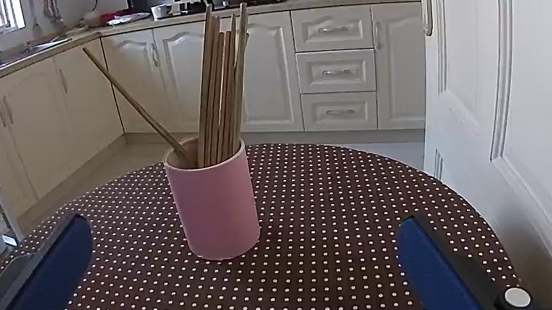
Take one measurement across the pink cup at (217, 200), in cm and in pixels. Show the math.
Physical span ~ 7.3 cm
Edges: (177, 208), (253, 194)
Apparent span = sqrt((253 - 177)**2 + (208 - 194)**2) = 77 px
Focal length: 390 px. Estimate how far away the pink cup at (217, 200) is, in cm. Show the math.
Depth = focal length * physical span / apparent span = 390 * 7.3 / 77 = 37.0 cm
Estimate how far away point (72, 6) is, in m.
2.587
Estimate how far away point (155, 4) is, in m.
2.529
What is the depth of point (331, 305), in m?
0.281
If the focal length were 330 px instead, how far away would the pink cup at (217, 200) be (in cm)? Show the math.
Depth = focal length * physical span / apparent span = 330 * 7.3 / 77 = 31.3 cm
